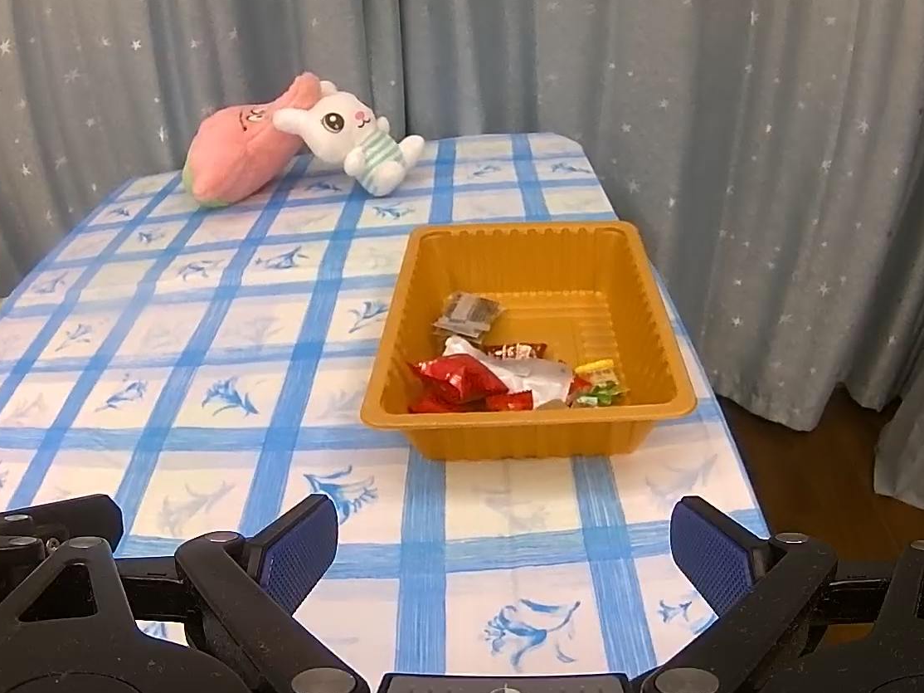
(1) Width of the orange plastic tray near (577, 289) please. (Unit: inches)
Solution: 8.3 in
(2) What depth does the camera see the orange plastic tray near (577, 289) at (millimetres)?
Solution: 593 mm
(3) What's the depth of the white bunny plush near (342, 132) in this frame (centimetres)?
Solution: 72.0 cm
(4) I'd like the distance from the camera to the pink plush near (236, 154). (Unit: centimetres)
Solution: 73.1 cm
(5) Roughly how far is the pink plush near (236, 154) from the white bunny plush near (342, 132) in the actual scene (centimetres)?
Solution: 14.9 cm
